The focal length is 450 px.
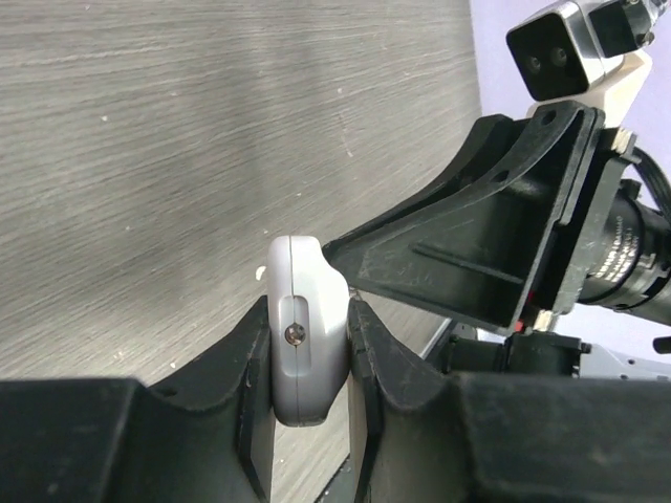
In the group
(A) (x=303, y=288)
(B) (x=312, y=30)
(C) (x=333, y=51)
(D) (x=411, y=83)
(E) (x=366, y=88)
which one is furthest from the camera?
(D) (x=411, y=83)

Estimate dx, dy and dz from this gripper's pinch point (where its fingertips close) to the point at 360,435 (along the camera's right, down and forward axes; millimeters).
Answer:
(14, 21, -51)

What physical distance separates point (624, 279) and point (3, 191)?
0.906ft

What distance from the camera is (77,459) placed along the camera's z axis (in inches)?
1.21

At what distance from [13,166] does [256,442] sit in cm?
16.4

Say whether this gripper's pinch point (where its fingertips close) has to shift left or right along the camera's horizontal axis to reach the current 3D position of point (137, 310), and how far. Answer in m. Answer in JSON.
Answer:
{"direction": "left", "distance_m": 0.092}

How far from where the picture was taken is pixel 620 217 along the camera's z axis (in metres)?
0.21

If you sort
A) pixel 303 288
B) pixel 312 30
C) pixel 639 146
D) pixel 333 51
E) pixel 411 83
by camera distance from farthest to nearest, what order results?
pixel 639 146 → pixel 411 83 → pixel 333 51 → pixel 312 30 → pixel 303 288

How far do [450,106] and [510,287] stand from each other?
44.0cm

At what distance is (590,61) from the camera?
0.689 feet

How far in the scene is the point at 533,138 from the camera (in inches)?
7.57

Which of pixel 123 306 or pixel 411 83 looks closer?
pixel 123 306

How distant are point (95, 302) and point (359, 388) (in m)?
0.17

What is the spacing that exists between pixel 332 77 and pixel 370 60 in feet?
0.23

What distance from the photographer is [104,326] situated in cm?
21.2

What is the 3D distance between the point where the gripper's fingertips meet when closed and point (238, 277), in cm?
14.5

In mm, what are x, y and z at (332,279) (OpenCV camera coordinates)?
(-1, 7, 112)

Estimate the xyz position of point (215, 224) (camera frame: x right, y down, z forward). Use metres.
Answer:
(-0.072, -0.016, 0.268)

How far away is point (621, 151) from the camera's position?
0.18m

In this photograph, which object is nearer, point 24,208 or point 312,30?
point 24,208

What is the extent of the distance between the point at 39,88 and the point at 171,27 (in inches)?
3.28

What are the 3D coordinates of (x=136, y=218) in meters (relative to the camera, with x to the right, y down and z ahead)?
(-0.101, -0.017, 0.226)

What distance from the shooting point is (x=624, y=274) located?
8.50 inches

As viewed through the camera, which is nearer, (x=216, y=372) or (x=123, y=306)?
(x=216, y=372)

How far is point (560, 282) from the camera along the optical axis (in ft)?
0.64

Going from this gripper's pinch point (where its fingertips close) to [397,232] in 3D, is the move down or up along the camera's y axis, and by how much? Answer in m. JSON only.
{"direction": "up", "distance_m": 0.027}

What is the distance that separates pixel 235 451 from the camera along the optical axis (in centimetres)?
7.0
